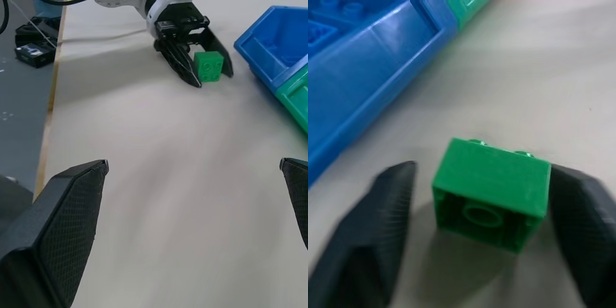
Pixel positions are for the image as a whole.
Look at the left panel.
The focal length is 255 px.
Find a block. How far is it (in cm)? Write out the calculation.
Pixel: (209, 66)
Edge pixels: (209, 51), (209, 81)
Size in pixels = 81 - 51 = 30 px
Physical size ≈ 3.5 cm
Depth = focal length * physical size / size in pixels = 255 * 3.5 / 30 = 29.8 cm
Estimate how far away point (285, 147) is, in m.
0.242
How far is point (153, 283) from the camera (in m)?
0.146
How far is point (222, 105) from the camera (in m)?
0.285
